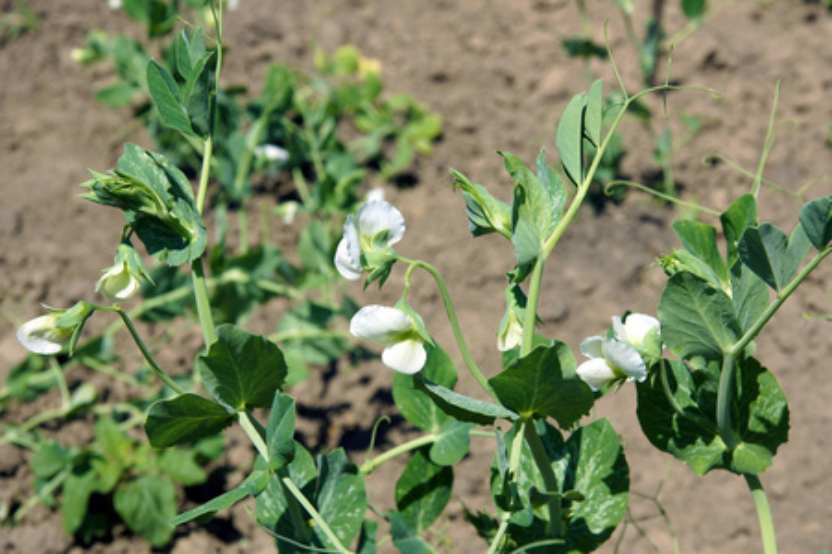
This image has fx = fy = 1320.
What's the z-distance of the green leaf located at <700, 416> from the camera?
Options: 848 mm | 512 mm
512 mm

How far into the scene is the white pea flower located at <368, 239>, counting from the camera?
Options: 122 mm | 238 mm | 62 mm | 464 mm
464 mm

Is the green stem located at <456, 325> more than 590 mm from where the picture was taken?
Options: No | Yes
No

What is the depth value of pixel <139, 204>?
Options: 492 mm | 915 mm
492 mm

